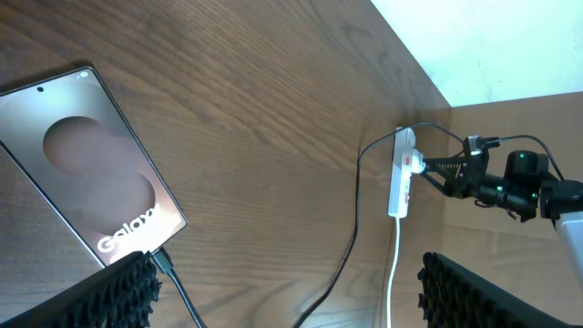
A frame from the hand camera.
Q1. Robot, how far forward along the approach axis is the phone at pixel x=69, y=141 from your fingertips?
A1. Around 13 centimetres

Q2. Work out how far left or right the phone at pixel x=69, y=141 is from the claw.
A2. Left 17 centimetres

